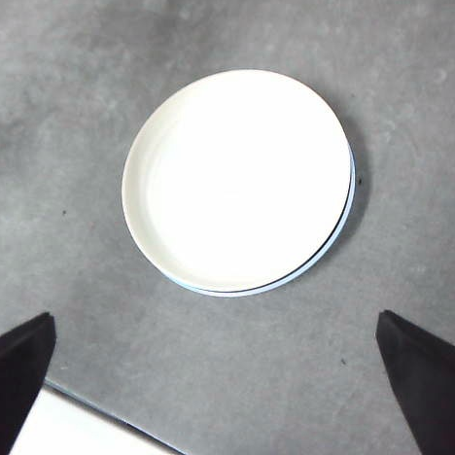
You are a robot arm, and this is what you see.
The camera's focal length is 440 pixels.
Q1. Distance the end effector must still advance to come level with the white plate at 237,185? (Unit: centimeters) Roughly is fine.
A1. ~29 cm.

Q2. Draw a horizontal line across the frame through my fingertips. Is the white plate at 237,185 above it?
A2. Yes.

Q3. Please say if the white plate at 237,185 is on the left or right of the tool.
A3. Right.

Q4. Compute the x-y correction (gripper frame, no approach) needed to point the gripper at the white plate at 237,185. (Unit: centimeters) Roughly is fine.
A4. Right: 2 cm, then down: 4 cm.

